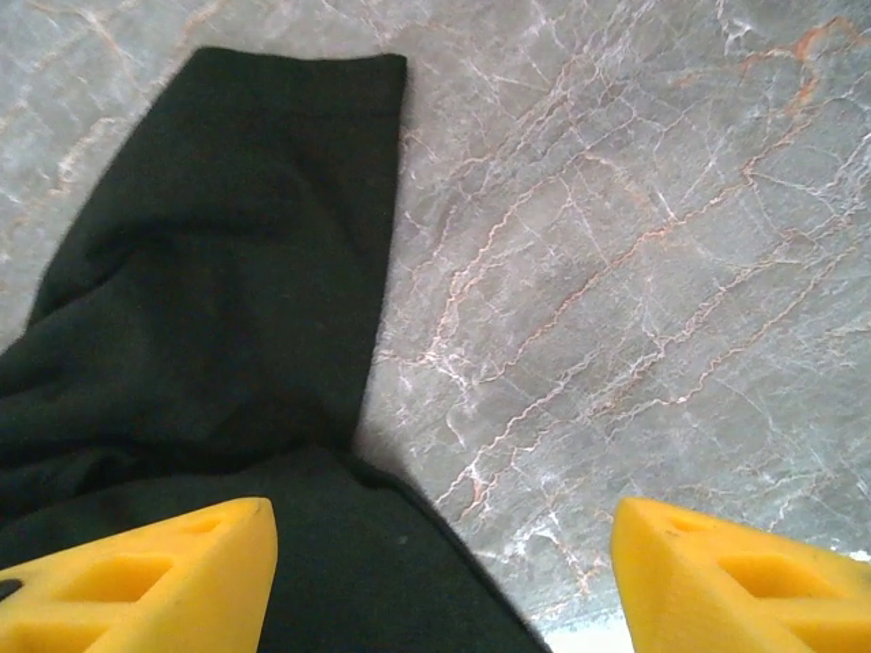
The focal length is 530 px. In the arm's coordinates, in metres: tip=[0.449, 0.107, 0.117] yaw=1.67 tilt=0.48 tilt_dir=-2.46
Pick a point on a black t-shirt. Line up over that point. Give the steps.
Black t-shirt: at (232, 272)
Going straight down, the gripper lands at: (520, 407)
Offset right in the picture ≈ -0.112 m
Offset up in the picture ≈ 0.048 m
Picture right, in the arm's axes = (cos(yaw), sin(yaw)) = (cos(1.67), sin(1.67)) = (-0.099, 0.995)
Picture up, in the arm's axes = (-sin(yaw), cos(yaw)) = (-0.995, -0.099)
Move = offset right × picture right + offset up × picture up = -0.112 × (-0.099, 0.995) + 0.048 × (-0.995, -0.099) = (-0.037, -0.116) m
Target = tip + move = (0.449, 0.107) + (-0.037, -0.116) = (0.412, -0.009) m
Distance to move = √((-0.037)² + (-0.116)²) = 0.122 m
Lined up to begin with (within 0.02 m)? 0.122 ≥ 0.02, so no
